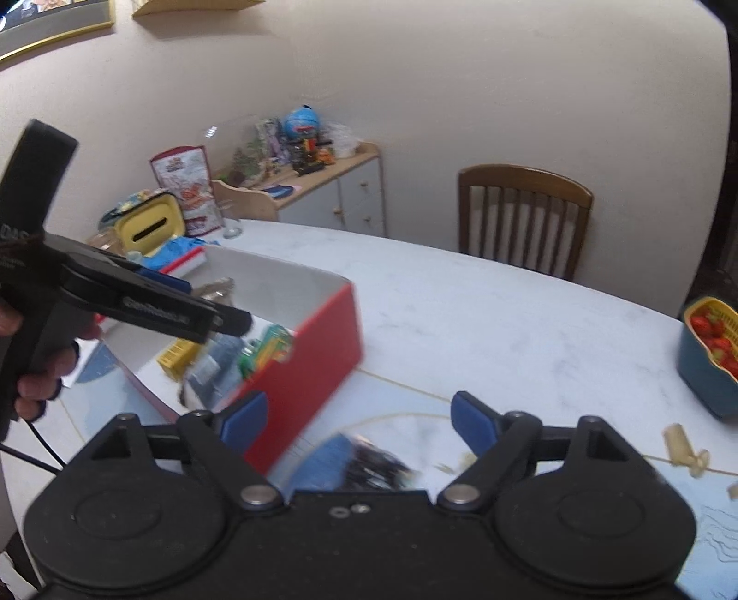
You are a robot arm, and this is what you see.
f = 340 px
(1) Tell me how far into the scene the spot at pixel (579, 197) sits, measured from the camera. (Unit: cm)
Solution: Around 84.8 centimetres
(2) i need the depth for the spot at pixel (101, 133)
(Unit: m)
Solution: Around 0.584 metres
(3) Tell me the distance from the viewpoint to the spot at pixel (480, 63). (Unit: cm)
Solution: Around 82.5 centimetres
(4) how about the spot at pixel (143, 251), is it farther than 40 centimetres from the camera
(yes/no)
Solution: Yes
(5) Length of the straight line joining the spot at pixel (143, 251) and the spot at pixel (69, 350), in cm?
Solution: Around 62.5 centimetres
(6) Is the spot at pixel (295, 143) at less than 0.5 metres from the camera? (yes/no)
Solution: No
